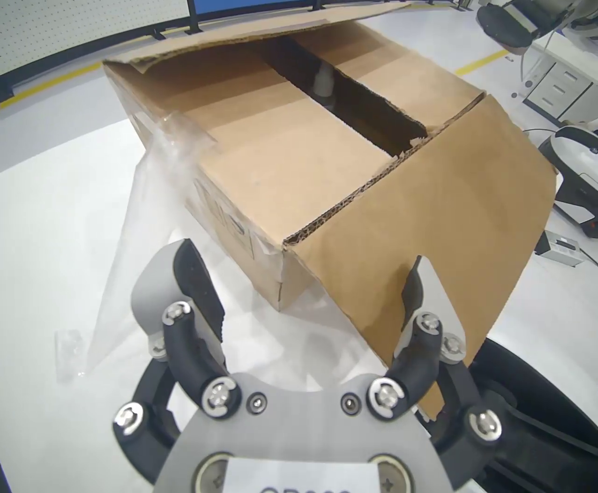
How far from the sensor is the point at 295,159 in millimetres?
146

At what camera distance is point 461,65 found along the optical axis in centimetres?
231.3

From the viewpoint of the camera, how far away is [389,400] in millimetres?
56

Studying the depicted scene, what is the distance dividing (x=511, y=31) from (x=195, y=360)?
346 millimetres

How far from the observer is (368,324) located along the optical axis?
11.8 cm

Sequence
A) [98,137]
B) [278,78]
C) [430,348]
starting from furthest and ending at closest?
[98,137] → [278,78] → [430,348]

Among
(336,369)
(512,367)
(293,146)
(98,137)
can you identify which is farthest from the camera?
(512,367)

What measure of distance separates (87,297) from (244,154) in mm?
252

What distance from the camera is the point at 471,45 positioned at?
268.2 centimetres

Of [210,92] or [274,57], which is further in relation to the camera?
[274,57]

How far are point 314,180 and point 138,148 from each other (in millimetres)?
357

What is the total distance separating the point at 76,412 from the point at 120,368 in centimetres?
5.1

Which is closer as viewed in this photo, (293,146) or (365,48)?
(293,146)

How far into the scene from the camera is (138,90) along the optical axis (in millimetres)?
159

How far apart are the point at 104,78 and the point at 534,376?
8.221 ft

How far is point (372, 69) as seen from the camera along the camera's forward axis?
229 millimetres

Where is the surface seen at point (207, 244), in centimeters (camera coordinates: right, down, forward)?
(-12.4, -0.3, 28.4)

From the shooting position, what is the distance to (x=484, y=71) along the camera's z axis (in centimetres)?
234.5

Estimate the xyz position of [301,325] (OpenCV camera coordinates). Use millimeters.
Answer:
(-3, 90, 252)

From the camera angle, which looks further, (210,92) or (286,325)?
(286,325)

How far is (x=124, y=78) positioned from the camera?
0.541 feet

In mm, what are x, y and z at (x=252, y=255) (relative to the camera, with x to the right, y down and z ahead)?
(-39, 7, 170)

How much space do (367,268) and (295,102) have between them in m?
0.143
